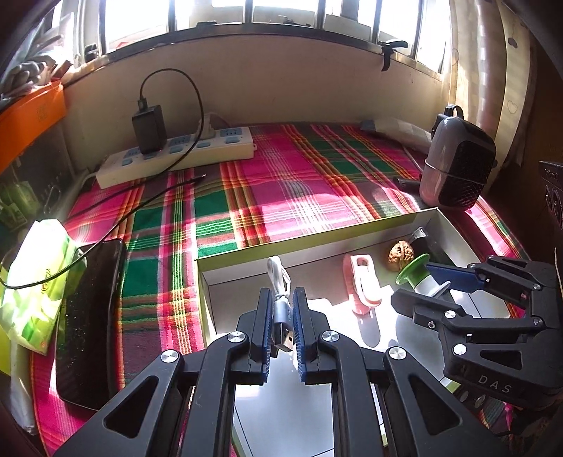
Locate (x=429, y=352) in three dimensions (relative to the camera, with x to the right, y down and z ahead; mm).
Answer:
(118, 91, 126)

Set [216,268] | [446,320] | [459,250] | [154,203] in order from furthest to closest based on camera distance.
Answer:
1. [154,203]
2. [459,250]
3. [216,268]
4. [446,320]

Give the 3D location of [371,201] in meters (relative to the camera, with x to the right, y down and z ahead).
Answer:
(0.109, -0.046, 0.246)

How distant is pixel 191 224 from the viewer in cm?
20.3

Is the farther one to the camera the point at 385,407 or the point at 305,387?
the point at 305,387

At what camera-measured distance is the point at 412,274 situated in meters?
0.136

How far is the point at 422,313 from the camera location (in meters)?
0.106

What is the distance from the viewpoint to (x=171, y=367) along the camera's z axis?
0.186 feet

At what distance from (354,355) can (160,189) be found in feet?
0.905

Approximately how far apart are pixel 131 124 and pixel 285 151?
0.995ft

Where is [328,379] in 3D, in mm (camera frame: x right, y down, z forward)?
(17, 50, 64)

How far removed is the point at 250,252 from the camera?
0.147 metres

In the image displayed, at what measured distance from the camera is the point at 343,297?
15.9cm

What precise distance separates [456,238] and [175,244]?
281mm

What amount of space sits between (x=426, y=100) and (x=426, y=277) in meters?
0.592

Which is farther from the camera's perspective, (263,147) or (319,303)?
(263,147)

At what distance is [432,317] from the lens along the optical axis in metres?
0.099

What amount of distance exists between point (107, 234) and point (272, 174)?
21.5 cm

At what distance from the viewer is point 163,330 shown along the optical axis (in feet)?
0.437

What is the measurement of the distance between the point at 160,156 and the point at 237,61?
0.226 metres

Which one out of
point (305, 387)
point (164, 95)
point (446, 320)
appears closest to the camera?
point (446, 320)

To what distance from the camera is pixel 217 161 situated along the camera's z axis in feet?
0.929

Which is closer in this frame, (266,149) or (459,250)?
(459,250)
